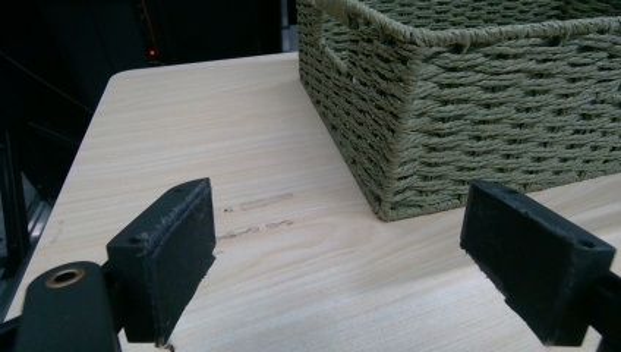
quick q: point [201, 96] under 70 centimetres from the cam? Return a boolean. True
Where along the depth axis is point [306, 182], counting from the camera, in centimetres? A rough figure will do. 26 centimetres
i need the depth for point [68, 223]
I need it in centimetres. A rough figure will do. 22 centimetres
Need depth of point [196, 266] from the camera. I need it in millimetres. 86 millimetres
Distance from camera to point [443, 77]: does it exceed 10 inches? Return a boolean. False
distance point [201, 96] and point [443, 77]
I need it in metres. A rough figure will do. 0.29 metres
